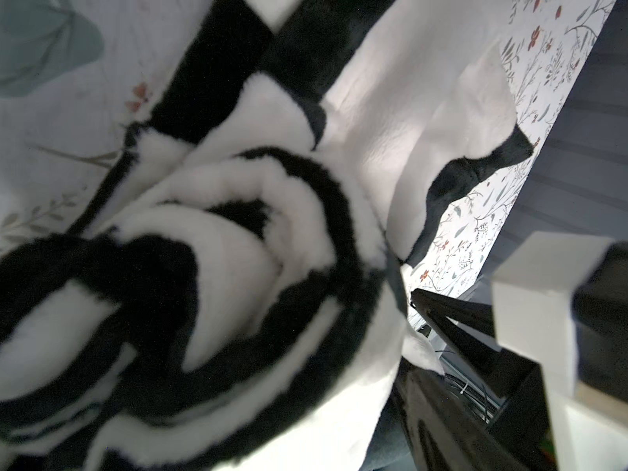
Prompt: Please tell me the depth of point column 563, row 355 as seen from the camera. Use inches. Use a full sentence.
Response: The z-distance from the camera to point column 563, row 355 is 2.9 inches.

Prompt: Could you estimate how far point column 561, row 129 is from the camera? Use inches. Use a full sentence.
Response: Point column 561, row 129 appears at a camera distance of 16.7 inches.

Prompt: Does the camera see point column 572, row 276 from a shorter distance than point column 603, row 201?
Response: yes

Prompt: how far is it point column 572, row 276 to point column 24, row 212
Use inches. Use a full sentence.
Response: A string stretched from point column 572, row 276 to point column 24, row 212 would measure 6.4 inches.

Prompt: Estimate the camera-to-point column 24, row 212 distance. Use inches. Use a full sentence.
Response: Point column 24, row 212 is at a depth of 3.3 inches.

